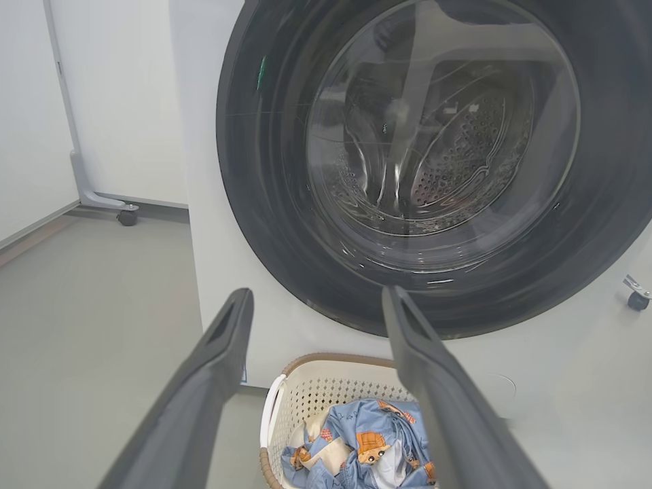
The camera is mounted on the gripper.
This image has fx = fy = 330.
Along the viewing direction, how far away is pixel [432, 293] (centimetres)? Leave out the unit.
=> 40.7
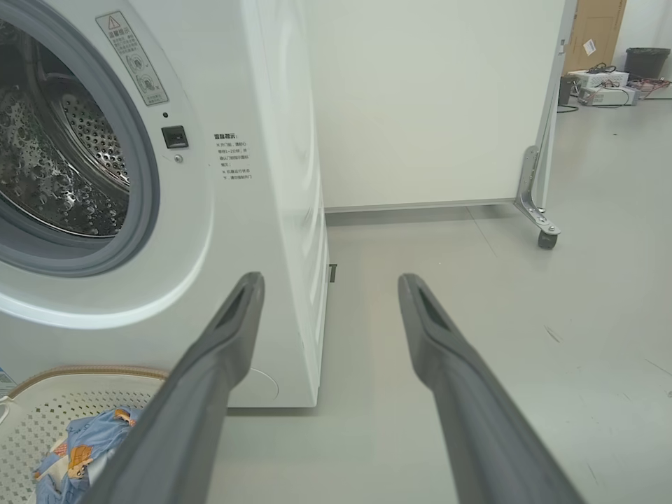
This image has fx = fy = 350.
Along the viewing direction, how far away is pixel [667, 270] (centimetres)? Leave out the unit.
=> 77.7
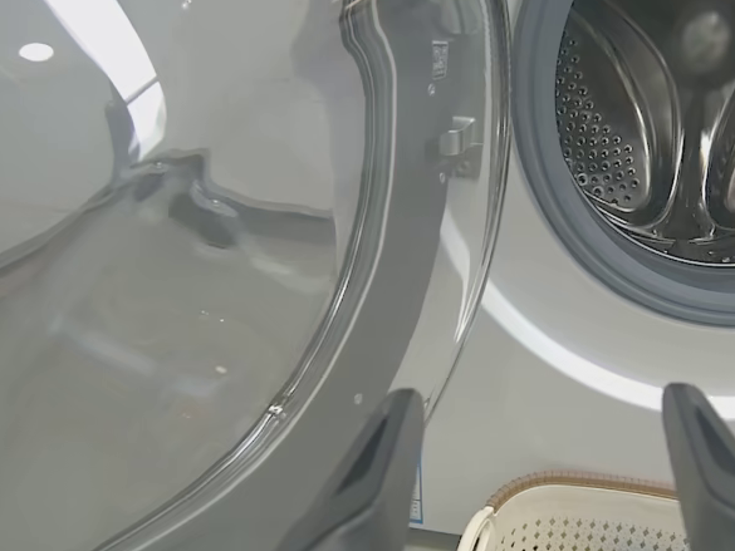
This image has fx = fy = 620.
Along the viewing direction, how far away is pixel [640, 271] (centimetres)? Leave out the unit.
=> 39.4
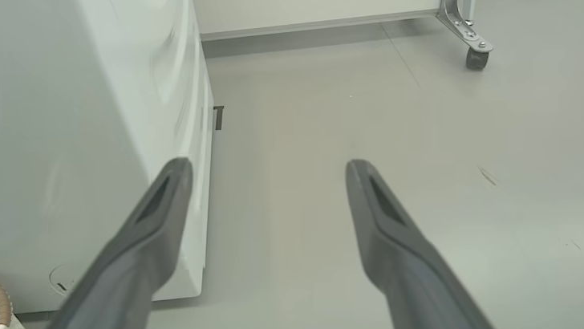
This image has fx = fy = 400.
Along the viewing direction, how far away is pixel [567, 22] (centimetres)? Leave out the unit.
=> 96.8
